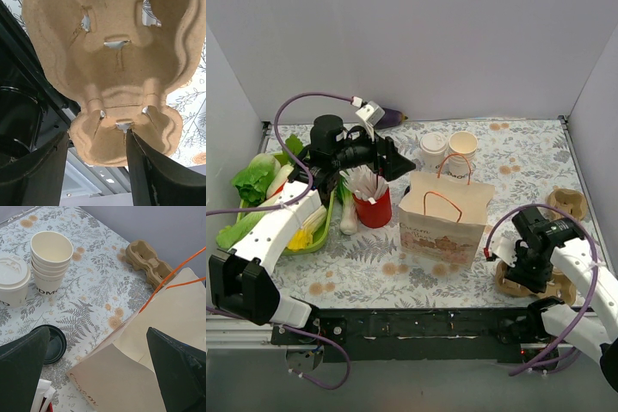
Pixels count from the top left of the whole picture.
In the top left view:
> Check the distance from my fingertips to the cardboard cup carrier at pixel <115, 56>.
6.7 cm
